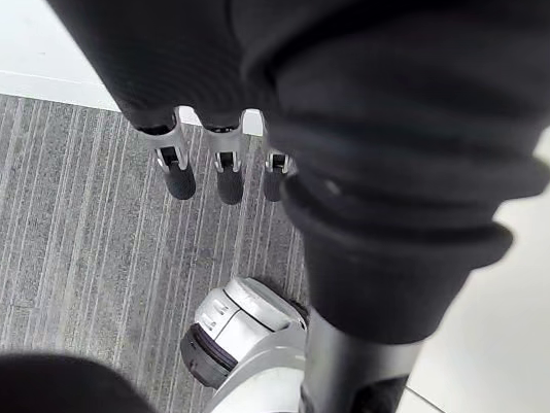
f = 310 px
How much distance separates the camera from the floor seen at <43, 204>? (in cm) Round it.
60 centimeters
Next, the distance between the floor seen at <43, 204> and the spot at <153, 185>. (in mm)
203 millimeters
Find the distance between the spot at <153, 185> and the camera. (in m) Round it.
0.62 meters
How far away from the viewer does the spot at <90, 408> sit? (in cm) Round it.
7 centimeters
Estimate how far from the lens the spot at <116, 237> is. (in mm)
602 millimeters
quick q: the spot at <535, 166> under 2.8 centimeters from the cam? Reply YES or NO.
NO
